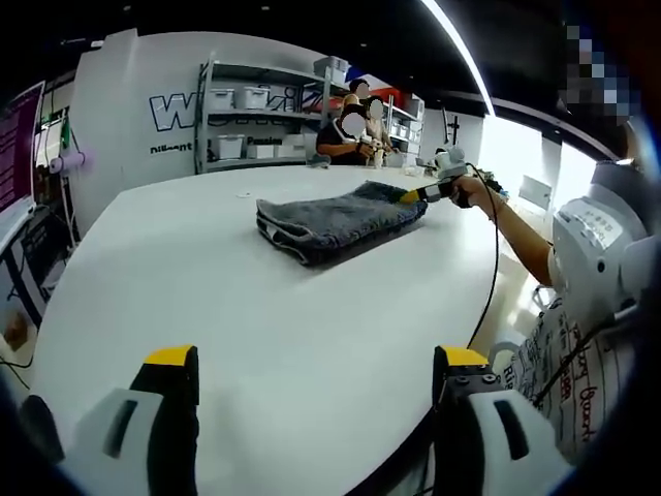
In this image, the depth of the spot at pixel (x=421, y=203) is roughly 18.4 in.
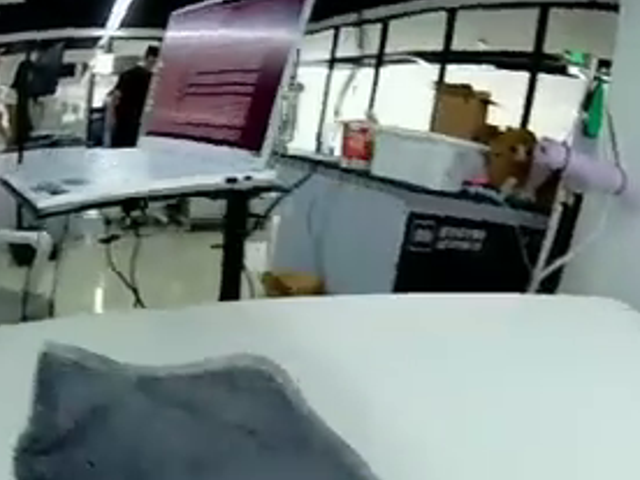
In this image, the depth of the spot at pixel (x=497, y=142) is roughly 99.3 in.
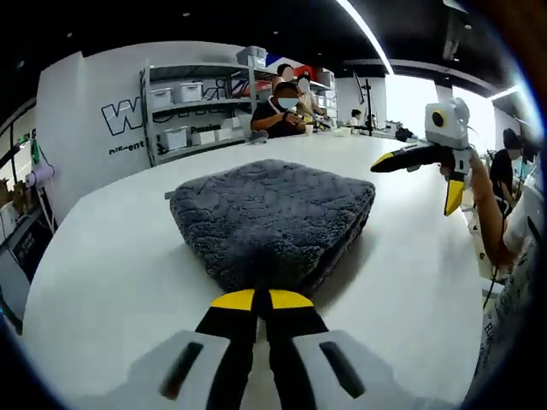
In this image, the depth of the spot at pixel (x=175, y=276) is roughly 6.6 in.
